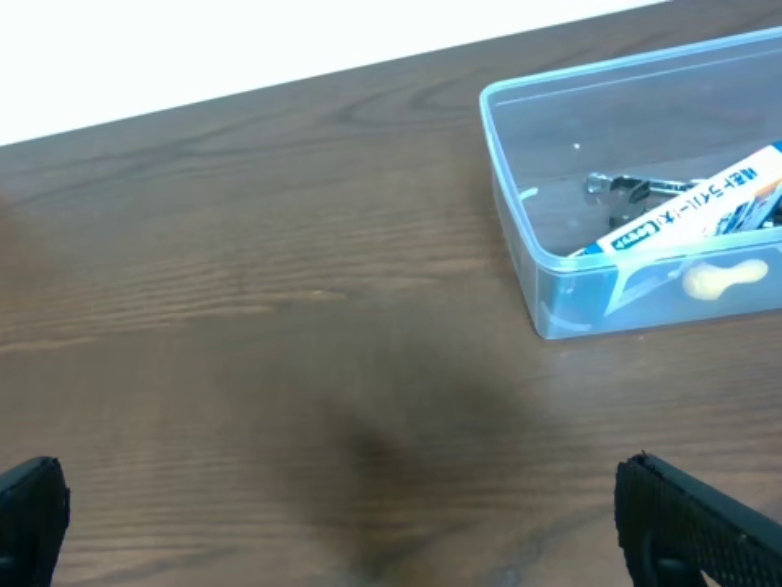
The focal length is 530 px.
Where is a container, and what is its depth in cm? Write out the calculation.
Position in the image: (665, 113)
Endpoints: (674, 47), (719, 316)
Size in pixels = sqrt((719 - 674)^2 + (316 - 47)^2) = 273 px
Physical size: about 19.7 cm
Distance from the camera = focal length * physical size / size in pixels = 530 * 19.7 / 273 = 38.2 cm
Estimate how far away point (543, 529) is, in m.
0.301
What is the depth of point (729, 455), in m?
0.306
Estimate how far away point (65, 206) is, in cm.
58.4
